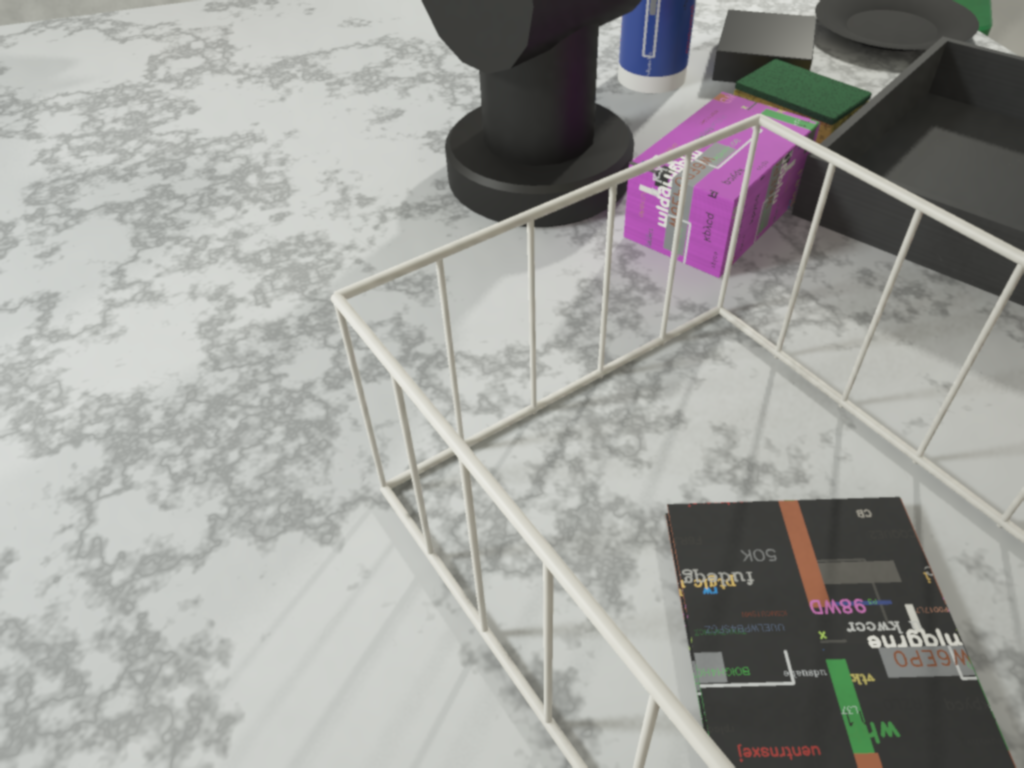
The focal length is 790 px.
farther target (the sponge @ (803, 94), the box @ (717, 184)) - The sponge.
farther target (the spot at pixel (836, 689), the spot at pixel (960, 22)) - The spot at pixel (960, 22).
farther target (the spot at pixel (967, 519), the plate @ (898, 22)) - The plate @ (898, 22).
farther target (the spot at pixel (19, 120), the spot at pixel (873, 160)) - The spot at pixel (19, 120).
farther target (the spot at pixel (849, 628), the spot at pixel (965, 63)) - The spot at pixel (965, 63).
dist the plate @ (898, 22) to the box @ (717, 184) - 45.0 cm.
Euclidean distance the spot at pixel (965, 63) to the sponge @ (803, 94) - 14.2 cm.
